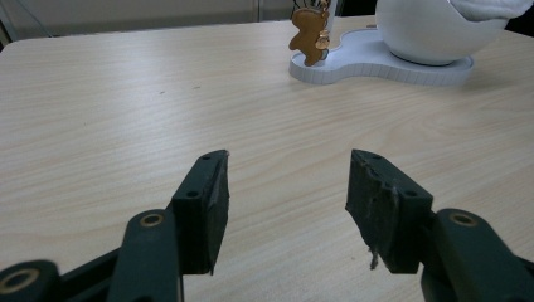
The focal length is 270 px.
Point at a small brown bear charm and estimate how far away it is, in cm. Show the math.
Position in the image: (310, 40)
Edge pixels: (294, 35), (328, 39)
Span in pixels = √((328 - 294)² + (39 - 35)²) = 34 px
Actual span ≈ 3.4 cm
Depth = focal length · actual span / span in pixels = 270 · 3.4 / 34 = 27.0 cm
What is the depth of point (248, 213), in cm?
15.8
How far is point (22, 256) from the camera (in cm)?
13.0
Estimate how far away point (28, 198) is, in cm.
15.6
